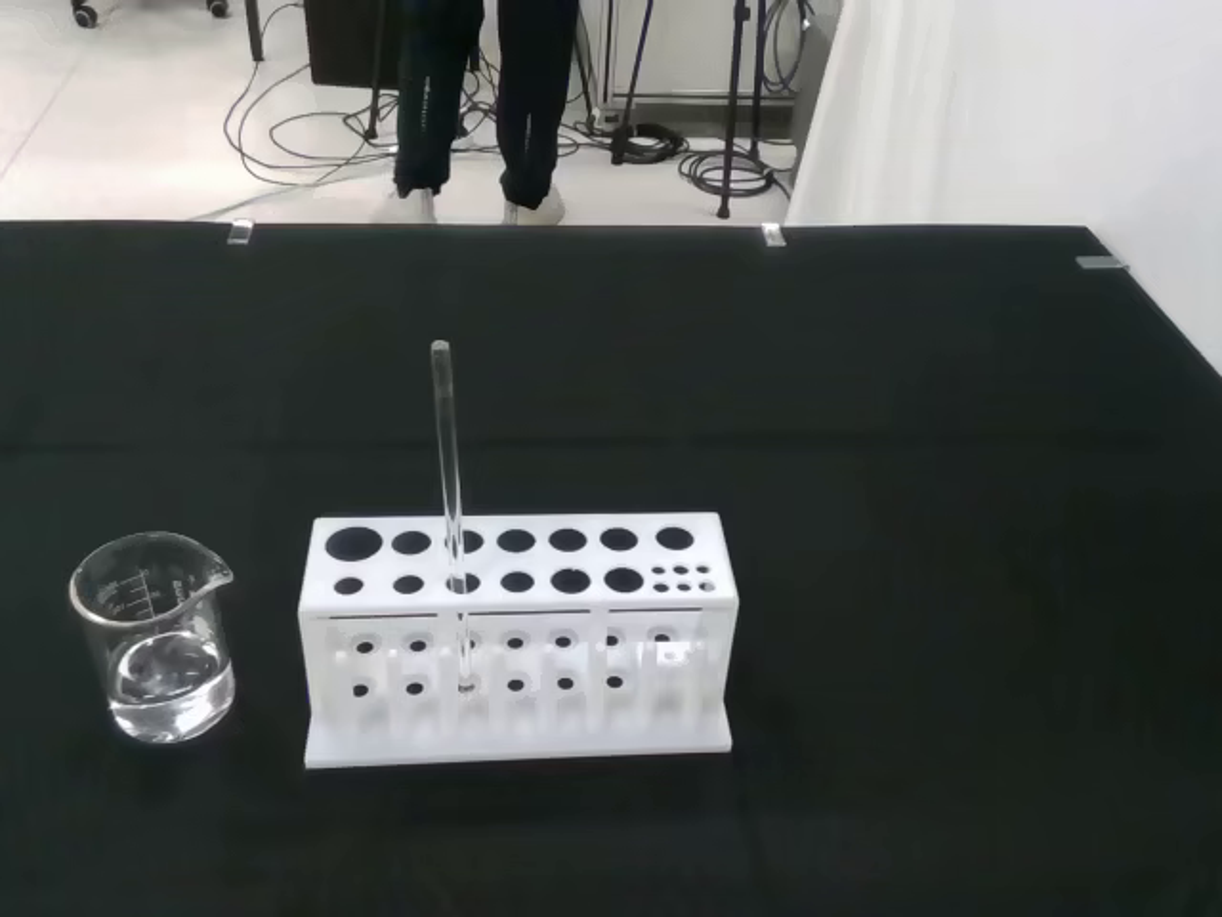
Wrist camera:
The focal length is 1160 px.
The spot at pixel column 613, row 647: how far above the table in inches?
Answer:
1.9 inches.
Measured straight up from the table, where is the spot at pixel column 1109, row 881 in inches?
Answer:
0.0 inches.
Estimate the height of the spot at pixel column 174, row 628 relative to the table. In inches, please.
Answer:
3.1 inches.
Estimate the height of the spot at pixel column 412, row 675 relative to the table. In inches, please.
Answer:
1.5 inches.
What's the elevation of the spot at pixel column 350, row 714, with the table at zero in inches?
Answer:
0.9 inches.
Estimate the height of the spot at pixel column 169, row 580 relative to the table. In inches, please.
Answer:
2.6 inches.
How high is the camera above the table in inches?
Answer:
20.7 inches.
